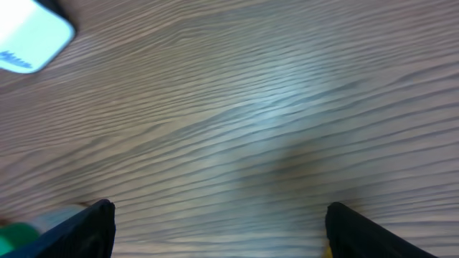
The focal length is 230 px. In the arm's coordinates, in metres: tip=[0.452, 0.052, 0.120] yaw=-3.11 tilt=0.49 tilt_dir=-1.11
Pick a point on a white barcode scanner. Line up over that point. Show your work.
White barcode scanner: at (37, 29)
Where the gripper would land: (256, 167)
Error right in the picture ~ -0.227 m
Error up in the picture ~ 0.138 m
Picture right, in the arm's axes = (cos(yaw), sin(yaw)) = (cos(-3.11), sin(-3.11)) = (-1.000, -0.032)
Picture up, in the arm's axes = (-sin(yaw), cos(yaw)) = (0.032, -1.000)
Move = error right * picture right + error up * picture up = -0.227 * (-1.000, -0.032) + 0.138 * (0.032, -1.000) = (0.231, -0.131) m
New position = tip + move = (0.452, 0.052) + (0.231, -0.131) = (0.683, -0.079) m
Length of the move = sqrt(0.231**2 + (-0.131)**2) = 0.266 m
Lined up before moving (within 0.02 m)? 0.266 >= 0.02, so no
